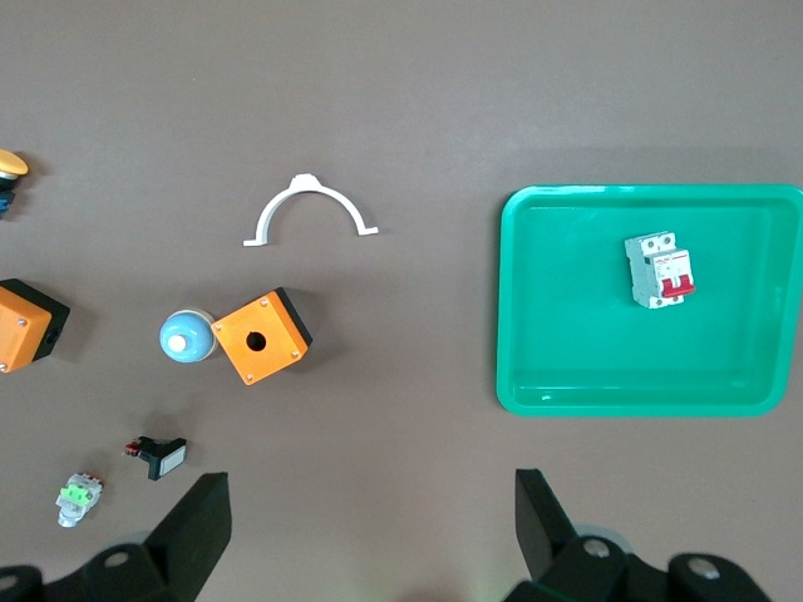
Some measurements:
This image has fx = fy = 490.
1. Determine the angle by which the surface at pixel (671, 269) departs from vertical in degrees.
81
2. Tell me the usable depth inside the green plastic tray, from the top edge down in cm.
2.7
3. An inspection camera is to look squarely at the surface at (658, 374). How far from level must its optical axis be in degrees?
84
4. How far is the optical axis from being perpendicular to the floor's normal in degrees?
79
